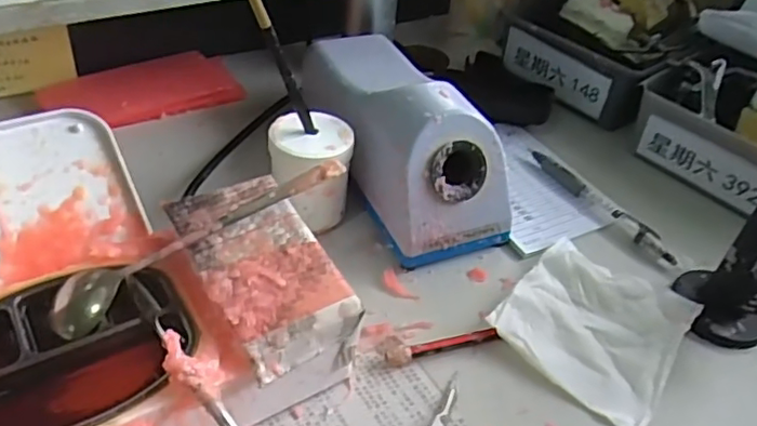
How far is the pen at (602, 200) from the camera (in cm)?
49.0
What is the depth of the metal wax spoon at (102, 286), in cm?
34.7
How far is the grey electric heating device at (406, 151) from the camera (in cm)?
48.2
